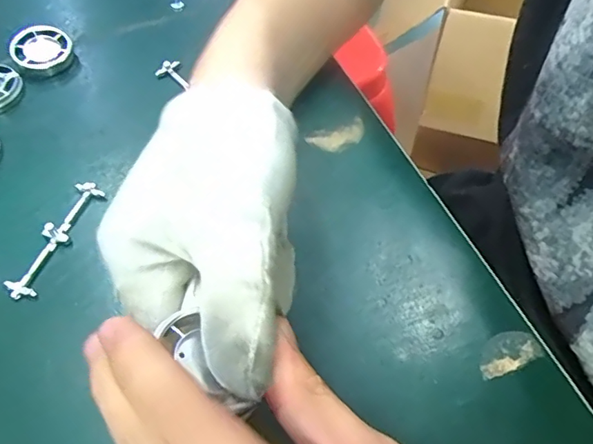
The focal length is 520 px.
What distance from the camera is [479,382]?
0.23m

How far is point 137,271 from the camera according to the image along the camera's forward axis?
0.18 m

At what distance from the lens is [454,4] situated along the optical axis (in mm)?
930

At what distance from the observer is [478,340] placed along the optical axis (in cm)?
24.1

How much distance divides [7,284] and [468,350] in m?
0.22

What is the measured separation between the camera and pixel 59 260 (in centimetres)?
25.7

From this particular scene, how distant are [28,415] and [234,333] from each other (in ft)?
0.41

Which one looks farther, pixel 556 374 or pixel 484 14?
pixel 484 14

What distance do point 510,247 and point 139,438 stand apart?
271 millimetres

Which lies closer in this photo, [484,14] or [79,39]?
[79,39]

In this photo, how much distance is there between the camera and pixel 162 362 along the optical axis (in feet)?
0.45

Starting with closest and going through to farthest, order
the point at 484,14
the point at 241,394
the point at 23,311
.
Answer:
the point at 241,394, the point at 23,311, the point at 484,14

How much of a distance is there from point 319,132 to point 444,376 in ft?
0.50

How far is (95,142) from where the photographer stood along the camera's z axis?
30.5 cm

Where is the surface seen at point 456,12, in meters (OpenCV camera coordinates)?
(0.281, -0.371, 0.927)

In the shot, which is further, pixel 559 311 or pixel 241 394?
pixel 559 311

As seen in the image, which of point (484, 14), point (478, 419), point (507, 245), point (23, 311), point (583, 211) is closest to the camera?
point (478, 419)

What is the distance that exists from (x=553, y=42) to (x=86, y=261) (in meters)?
0.25

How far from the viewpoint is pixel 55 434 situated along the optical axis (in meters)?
0.21

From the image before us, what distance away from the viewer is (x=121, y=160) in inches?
11.78

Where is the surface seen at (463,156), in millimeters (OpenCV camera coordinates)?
(394, -154, 1246)

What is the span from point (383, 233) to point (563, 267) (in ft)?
0.32

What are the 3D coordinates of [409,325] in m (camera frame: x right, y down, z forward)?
(0.052, 0.048, 0.244)
